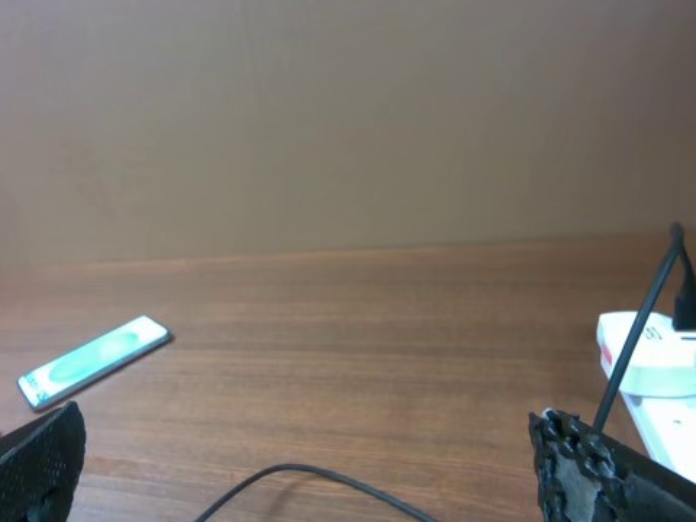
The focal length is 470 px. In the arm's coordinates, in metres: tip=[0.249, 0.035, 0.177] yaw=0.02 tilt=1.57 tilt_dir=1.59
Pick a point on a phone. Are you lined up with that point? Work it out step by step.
Phone: pixel (60, 377)
Where the gripper would land if it went straight down: below the image
Error right in the image ≈ -0.281 m
Error up in the image ≈ 0.296 m
Image right, in the arm's axes = (cos(yaw), sin(yaw)) = (cos(0.02), sin(0.02)) = (1.000, 0.020)
Image up, in the arm's axes = (-sin(yaw), cos(yaw)) = (-0.020, 1.000)
Move = error right * image right + error up * image up = -0.281 * (1.000, 0.020) + 0.296 * (-0.020, 1.000) = (-0.287, 0.290) m
Target = tip + move = (0.249, 0.035) + (-0.287, 0.290) = (-0.038, 0.325) m
Length of the move = sqrt((-0.287)^2 + 0.290^2) = 0.408 m
Lined up (within 0.02 m)? 0.408 >= 0.02, so no
